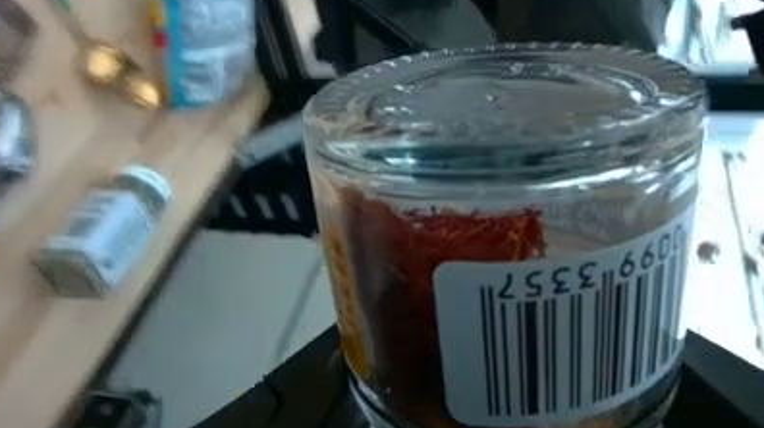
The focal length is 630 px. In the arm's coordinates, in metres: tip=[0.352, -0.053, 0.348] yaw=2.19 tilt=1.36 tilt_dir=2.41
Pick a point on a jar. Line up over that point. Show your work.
Jar: pixel (502, 155)
Spot straight below the gripper: left of the image
Error right in the image ≈ -0.049 m (measured parallel to the ground, though from here the point appears right of the landing spot)
Error up in the image ≈ 0.031 m
Image right, in the arm's axes = (cos(yaw), sin(yaw)) = (cos(2.19), sin(2.19)) = (-0.580, 0.814)
Image up, in the arm's axes = (-sin(yaw), cos(yaw)) = (-0.814, -0.580)
Move = error right × image right + error up × image up = -0.049 × (-0.580, 0.814) + 0.031 × (-0.814, -0.580) = (0.003, -0.058) m
Target = tip + move = (0.352, -0.053) + (0.003, -0.058) = (0.355, -0.111) m
Length of the move = √(0.003² + (-0.058)²) = 0.058 m
Lined up before the move (within 0.02 m)? 0.058 ≥ 0.02, so no
